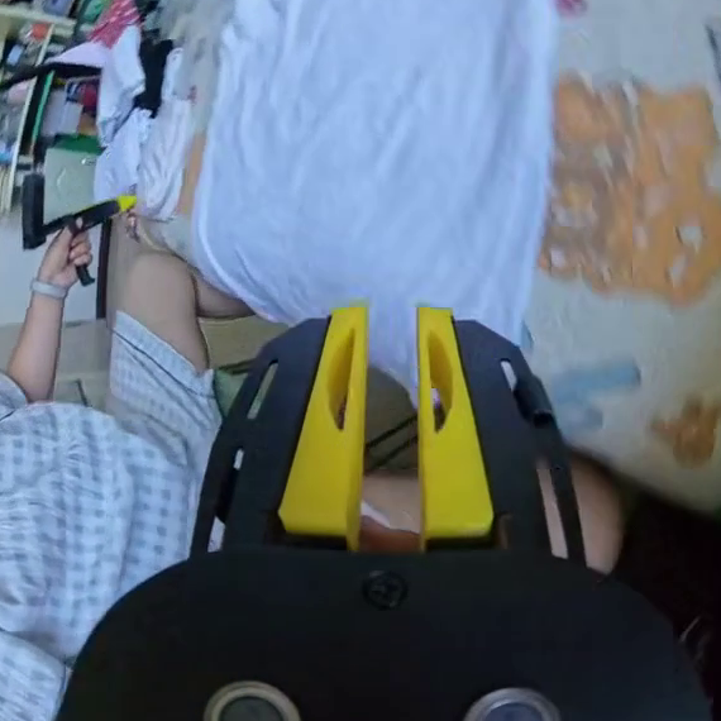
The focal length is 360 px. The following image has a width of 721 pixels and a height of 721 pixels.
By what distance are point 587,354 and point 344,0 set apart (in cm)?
51.4

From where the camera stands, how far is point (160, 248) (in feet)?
2.247

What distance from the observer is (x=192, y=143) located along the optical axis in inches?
22.94

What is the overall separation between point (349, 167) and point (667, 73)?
1.063 feet

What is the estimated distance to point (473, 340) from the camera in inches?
3.95

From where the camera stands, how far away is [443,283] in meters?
0.307

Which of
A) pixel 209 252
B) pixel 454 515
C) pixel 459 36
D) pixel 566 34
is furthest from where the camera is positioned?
pixel 209 252

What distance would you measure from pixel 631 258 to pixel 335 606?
286mm

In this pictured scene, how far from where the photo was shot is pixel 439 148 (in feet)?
0.942

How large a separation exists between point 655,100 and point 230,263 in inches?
22.50

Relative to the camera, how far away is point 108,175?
0.734 meters

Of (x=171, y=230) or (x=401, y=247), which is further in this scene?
(x=171, y=230)

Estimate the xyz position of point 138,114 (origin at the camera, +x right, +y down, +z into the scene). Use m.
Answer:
(-0.537, -0.549, 0.621)

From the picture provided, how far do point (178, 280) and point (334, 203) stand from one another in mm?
439

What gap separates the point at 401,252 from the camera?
330mm

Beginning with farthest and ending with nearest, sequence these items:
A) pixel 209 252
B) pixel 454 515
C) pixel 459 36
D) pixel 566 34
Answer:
pixel 209 252, pixel 459 36, pixel 566 34, pixel 454 515

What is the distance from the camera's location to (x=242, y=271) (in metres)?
0.520

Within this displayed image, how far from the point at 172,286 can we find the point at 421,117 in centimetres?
55.9

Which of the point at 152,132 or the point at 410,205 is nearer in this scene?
the point at 410,205

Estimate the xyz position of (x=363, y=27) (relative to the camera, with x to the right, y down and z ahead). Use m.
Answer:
(-0.006, -0.394, 0.310)

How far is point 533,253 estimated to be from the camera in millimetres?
257

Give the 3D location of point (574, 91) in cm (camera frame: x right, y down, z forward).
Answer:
(17.4, -21.7, 20.5)

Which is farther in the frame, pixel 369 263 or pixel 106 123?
pixel 106 123
